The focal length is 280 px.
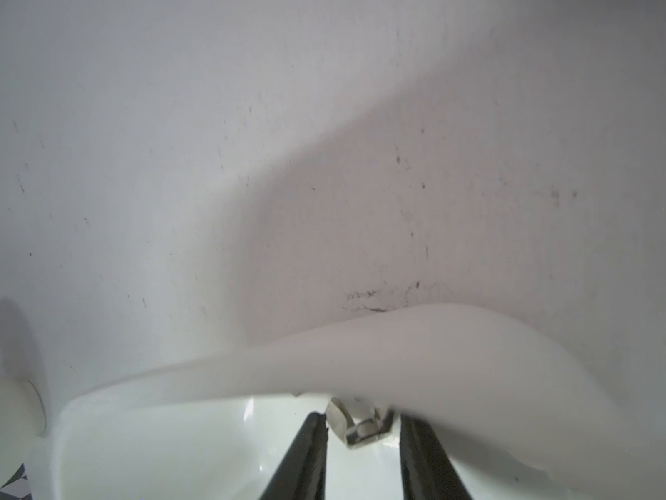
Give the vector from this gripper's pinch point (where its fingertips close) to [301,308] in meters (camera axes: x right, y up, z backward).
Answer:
(-0.017, 0.031, -0.021)

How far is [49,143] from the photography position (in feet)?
0.635

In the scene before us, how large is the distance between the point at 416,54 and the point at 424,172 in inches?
1.28

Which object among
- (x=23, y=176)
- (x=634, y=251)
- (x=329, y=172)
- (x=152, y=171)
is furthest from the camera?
(x=23, y=176)

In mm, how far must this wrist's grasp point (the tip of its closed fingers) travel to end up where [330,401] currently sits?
14

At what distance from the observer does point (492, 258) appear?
0.269 ft

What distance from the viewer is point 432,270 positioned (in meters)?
0.090

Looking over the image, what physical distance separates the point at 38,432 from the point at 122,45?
0.346 meters

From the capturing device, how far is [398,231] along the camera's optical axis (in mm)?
93

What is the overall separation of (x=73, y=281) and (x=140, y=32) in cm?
16.4

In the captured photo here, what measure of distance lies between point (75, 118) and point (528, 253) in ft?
0.811

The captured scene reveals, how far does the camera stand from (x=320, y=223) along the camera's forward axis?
0.106 metres

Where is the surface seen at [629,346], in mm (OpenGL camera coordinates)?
(74, -22, -69)

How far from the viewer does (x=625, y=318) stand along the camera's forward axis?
69 millimetres

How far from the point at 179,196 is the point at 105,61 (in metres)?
0.088

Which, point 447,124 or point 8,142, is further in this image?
point 8,142

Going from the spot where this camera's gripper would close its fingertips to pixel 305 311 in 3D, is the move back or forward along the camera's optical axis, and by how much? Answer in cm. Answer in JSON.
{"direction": "forward", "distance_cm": 2.0}

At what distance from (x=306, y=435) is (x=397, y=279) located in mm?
52

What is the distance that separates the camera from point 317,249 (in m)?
0.108

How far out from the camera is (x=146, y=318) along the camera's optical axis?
0.164 m

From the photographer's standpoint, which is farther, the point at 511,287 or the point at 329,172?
the point at 329,172

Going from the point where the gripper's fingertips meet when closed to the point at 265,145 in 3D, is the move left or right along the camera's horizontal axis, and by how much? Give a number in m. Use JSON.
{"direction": "left", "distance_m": 0.031}

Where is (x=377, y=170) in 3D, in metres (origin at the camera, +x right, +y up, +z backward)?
(0.015, 0.025, -0.094)

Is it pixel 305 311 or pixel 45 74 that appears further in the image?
pixel 45 74

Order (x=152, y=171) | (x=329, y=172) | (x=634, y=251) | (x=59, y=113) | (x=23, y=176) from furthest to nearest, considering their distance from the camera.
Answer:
1. (x=23, y=176)
2. (x=59, y=113)
3. (x=152, y=171)
4. (x=329, y=172)
5. (x=634, y=251)

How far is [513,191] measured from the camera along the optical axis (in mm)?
78

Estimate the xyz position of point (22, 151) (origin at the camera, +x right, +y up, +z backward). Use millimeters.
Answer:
(-239, 70, -215)
